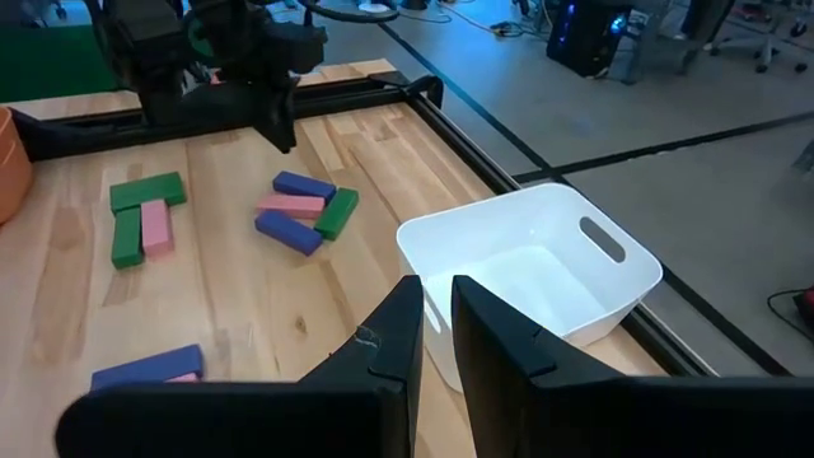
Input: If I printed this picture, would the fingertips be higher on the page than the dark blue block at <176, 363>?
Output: Yes.
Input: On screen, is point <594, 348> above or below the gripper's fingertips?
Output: Point <594, 348> appears below the gripper's fingertips in the photo.
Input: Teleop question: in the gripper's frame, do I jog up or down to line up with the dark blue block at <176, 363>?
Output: You'd move down.
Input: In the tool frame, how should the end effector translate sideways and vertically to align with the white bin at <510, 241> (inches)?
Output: It's 4.0 in right and 4.5 in down.
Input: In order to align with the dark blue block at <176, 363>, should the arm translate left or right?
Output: I'd say left.
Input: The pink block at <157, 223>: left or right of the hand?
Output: That's left.
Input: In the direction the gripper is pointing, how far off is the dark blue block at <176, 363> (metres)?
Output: About 0.168 m, forward only.
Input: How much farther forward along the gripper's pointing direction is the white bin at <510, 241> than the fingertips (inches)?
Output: Close to 12.2 in.
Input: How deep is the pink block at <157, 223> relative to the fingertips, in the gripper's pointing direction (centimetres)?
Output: I'd say 31.2 cm.
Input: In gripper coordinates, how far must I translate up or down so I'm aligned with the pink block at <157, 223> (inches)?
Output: It's 3.7 in down in the gripper's frame.
